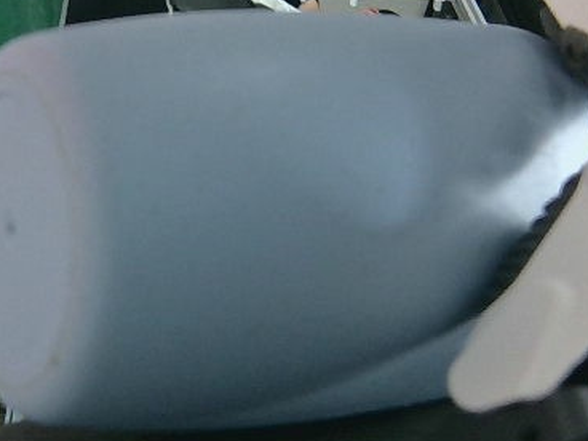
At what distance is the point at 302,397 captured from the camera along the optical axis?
0.108m

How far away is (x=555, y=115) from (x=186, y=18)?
63mm

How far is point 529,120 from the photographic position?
0.378 ft

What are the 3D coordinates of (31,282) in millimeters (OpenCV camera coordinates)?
(-44, 10, 121)

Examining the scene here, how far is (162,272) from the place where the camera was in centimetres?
10.5

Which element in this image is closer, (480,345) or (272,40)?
(480,345)

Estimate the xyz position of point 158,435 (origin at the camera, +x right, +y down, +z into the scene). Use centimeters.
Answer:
(-2.0, 3.1, 10.8)

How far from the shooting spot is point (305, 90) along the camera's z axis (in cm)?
12.1

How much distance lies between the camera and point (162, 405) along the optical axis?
102 millimetres

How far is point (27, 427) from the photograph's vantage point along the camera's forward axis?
0.116 m

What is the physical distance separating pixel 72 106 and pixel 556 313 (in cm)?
6.6

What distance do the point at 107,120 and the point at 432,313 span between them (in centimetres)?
5.2

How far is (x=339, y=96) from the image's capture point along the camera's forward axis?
0.402 feet

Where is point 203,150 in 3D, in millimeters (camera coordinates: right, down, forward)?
(-12, -9, 96)

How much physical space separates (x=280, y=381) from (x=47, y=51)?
0.185 ft

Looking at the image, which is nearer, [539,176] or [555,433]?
[555,433]

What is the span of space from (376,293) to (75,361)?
4.9 centimetres

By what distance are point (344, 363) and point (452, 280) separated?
0.020 metres

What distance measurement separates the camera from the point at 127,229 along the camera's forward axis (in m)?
0.090

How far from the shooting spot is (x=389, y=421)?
0.376 ft
